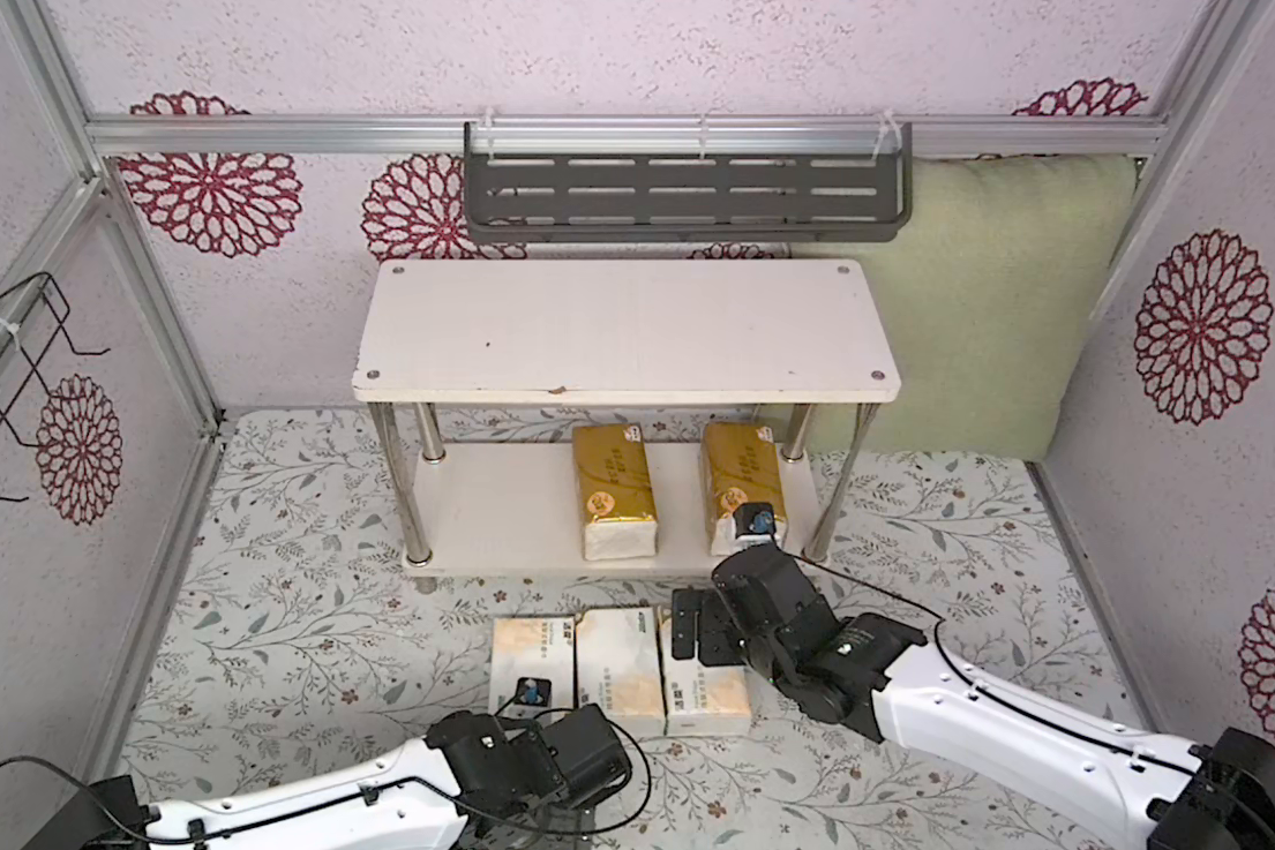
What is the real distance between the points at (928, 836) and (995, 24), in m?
0.839
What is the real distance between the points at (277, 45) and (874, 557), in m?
0.899
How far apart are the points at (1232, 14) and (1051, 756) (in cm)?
80.7
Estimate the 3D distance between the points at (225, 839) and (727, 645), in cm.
45.7
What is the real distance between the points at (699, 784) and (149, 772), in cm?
57.7
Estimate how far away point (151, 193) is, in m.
1.016
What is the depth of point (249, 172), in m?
1.000
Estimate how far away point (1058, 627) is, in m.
1.016
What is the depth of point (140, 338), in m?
1.122
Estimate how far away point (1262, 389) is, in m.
0.859
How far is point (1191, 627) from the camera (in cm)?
95.6
